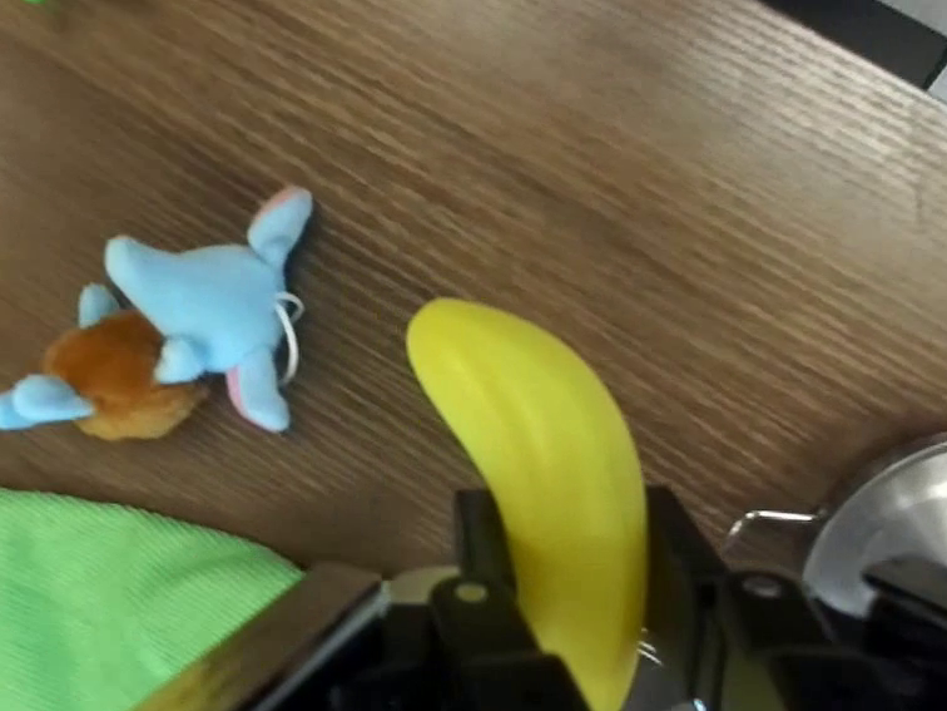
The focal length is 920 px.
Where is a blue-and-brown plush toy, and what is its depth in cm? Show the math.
Location: (206, 291)
Edge pixels: (122, 291), (281, 309)
Apparent size = sqrt((281 - 122)^2 + (309 - 291)^2) = 160 px
Physical size ≈ 4.6 cm
Distance from the camera = focal length * physical size / apparent size = 920 * 4.6 / 160 = 26.4 cm
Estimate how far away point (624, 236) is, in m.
0.27
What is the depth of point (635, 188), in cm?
26.8
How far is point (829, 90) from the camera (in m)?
0.25
